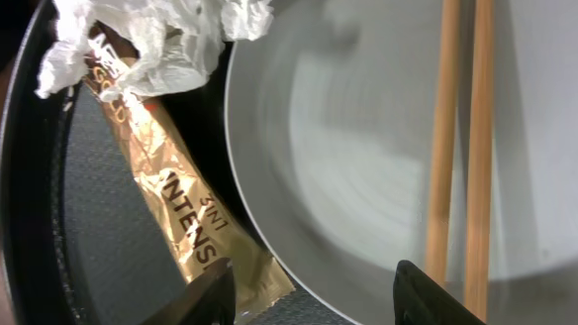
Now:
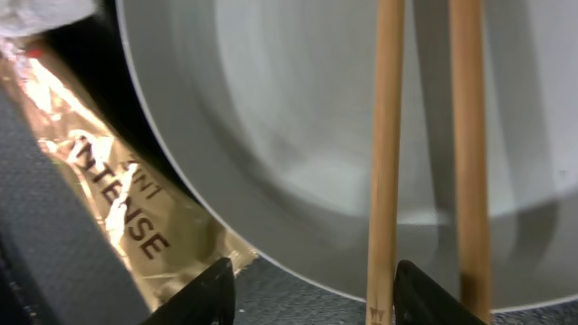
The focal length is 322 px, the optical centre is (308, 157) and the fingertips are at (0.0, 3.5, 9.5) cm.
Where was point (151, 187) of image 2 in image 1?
[220, 221]
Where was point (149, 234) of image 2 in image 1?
[212, 259]
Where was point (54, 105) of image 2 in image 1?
[155, 147]
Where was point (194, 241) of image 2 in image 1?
[245, 269]
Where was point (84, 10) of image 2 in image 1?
[198, 83]
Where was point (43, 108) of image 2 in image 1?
[144, 147]
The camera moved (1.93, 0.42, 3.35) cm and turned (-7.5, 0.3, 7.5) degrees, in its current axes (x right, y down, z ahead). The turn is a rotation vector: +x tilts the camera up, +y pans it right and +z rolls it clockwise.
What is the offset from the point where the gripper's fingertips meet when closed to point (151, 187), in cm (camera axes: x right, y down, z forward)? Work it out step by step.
In image 1: (220, 221)
Lens distortion: small
Corrected for the turn = (220, 221) rotated by (7.5, -0.3, -7.5) degrees = (226, 189)
Parallax in x = 226 − 151 = 75 px
Pixels from centre = 226 − 308 = -82 px
Depth = (focal length × move right − pixels from centre × move ahead) / parallax = (322 × 1.93 − (-82) × 3.35) / 75 = (621.46 − (-274.7)) / 75 = 896.16 / 75 = 11.9 cm
Right of the camera = (x − centre x) × depth / focal length = (151 − 308) × 11.9 / 322 = -5.8 cm
Down from the camera = (y − centre y) × depth / focal length = (187 − 157) × 11.9 / 322 = 1.1 cm
From the fingertips = (right, down, depth) − fingertips = (-5.8, 1.1, 11.9) − (0.0, 3.5, 9.5) = (-5.8, -2.4, 2.4) cm
Between the fingers? no
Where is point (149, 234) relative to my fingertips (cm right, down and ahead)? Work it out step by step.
In image 1: (212, 259)
Lens distortion: small
Corrected for the turn = (212, 259) rotated by (7.5, -0.3, -7.5) degrees = (224, 226)
Parallax in x = 224 − 149 = 75 px
Pixels from centre = 224 − 308 = -84 px
Depth = (focal length × move right − pixels from centre × move ahead) / parallax = (322 × 1.93 − (-84) × 3.35) / 75 = (621.46 − (-281.4)) / 75 = 902.86 / 75 = 12.0 cm
Right of the camera = (x − centre x) × depth / focal length = (149 − 308) × 12.0 / 322 = -5.9 cm
Down from the camera = (y − centre y) × depth / focal length = (234 − 157) × 12.0 / 322 = 2.9 cm
From the fingertips = (right, down, depth) − fingertips = (-5.9, 2.9, 12.0) − (0.0, 3.5, 9.5) = (-5.9, -0.6, 2.5) cm
Between the fingers? no
